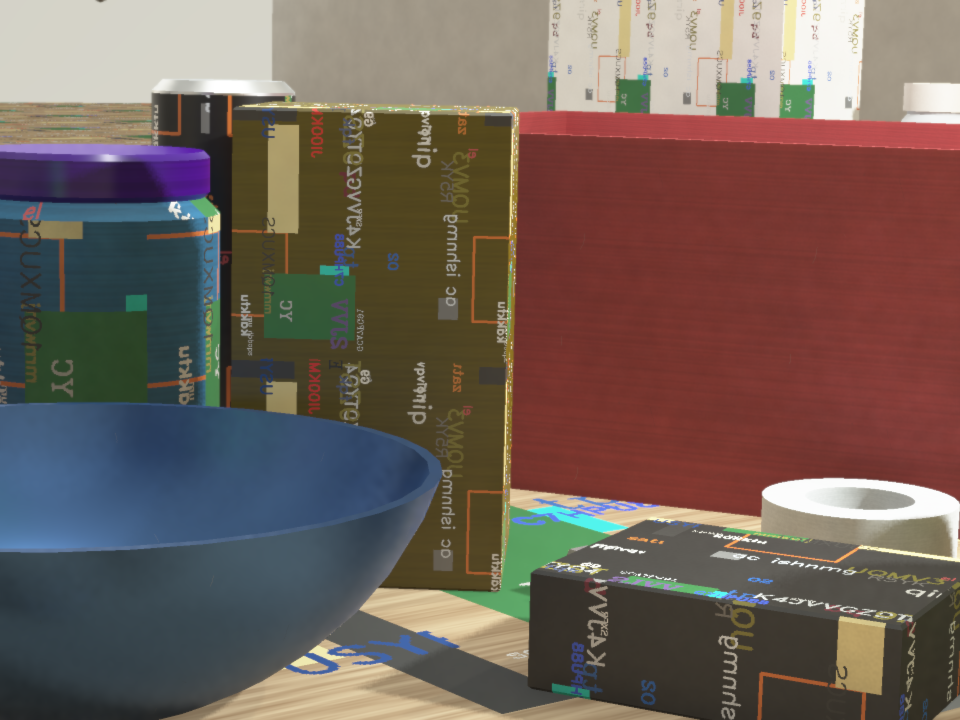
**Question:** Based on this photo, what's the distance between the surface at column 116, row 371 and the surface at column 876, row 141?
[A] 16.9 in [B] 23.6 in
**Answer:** [A]

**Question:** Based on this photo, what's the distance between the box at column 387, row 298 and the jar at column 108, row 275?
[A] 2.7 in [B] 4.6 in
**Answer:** [B]

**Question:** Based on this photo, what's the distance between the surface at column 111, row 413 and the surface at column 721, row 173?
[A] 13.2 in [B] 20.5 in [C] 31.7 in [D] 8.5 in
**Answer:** [D]

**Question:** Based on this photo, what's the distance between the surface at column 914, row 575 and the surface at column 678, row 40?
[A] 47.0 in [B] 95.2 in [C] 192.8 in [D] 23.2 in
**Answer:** [D]

